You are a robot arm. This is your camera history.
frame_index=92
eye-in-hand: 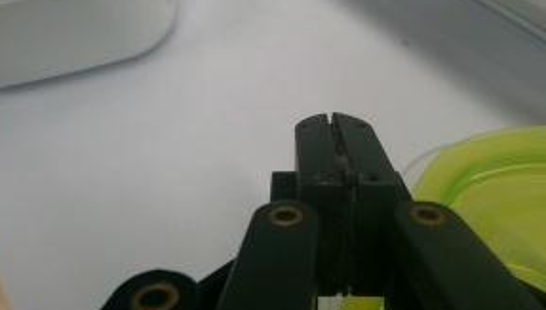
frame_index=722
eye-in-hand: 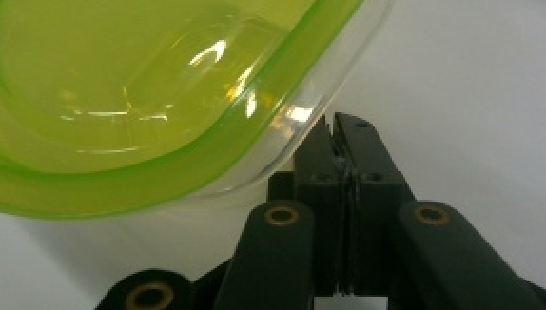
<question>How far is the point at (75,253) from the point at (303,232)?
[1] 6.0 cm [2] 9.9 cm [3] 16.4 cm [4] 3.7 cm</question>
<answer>[2]</answer>
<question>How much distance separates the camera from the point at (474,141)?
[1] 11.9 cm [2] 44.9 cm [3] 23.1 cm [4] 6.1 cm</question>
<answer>[1]</answer>
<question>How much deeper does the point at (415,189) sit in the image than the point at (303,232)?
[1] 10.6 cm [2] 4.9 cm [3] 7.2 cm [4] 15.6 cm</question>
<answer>[2]</answer>
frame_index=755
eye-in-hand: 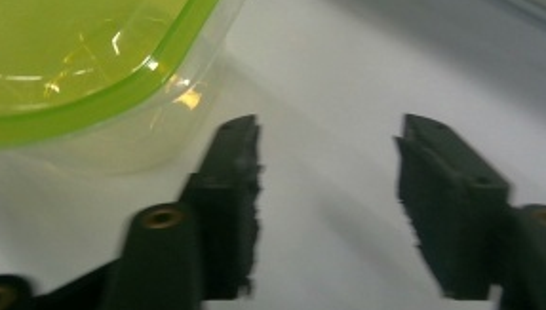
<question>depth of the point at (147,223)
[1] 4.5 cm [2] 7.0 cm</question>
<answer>[2]</answer>
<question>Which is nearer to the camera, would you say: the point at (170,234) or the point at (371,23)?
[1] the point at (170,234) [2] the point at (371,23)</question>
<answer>[1]</answer>
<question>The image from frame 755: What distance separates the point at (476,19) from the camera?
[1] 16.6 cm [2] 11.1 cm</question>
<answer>[1]</answer>
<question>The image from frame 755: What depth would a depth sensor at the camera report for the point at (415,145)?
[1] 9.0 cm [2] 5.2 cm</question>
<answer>[1]</answer>
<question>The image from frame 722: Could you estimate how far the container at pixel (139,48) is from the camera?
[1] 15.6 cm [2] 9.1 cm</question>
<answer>[1]</answer>
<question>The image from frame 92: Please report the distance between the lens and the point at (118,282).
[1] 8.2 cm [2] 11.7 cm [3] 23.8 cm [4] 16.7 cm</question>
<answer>[4]</answer>
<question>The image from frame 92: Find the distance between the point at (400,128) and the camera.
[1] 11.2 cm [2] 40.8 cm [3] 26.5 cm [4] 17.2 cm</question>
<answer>[4]</answer>
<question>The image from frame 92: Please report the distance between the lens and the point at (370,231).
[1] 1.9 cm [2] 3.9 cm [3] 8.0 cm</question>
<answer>[3]</answer>
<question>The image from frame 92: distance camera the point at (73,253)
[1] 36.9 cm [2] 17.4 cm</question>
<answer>[2]</answer>
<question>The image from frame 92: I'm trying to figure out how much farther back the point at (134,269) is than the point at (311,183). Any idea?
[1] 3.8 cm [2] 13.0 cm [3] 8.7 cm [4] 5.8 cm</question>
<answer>[3]</answer>
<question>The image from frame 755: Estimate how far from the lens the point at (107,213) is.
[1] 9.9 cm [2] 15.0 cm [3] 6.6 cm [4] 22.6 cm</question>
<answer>[2]</answer>
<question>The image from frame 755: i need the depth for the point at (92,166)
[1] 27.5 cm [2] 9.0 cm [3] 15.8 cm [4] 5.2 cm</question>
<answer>[3]</answer>
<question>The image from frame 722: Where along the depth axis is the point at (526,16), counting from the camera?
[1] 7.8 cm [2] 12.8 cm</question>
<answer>[2]</answer>
